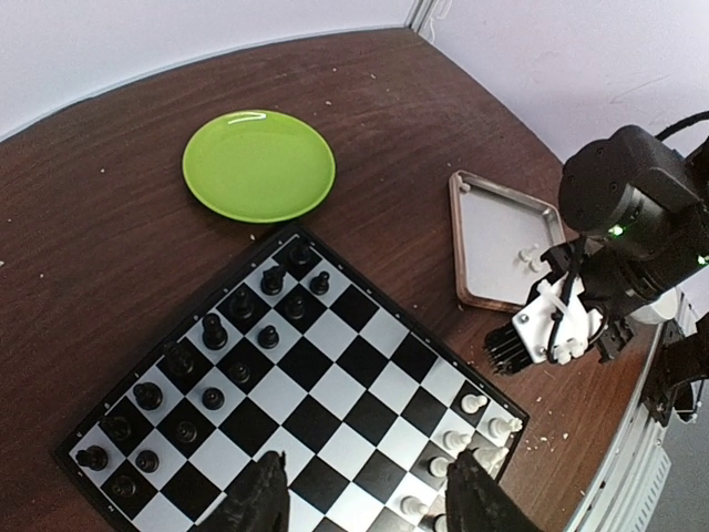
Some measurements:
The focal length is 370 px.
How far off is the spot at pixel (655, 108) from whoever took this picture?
43.7 cm
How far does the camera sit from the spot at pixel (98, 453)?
18.8 cm
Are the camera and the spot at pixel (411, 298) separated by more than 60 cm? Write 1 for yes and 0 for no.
0
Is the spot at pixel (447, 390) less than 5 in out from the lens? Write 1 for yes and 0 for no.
0
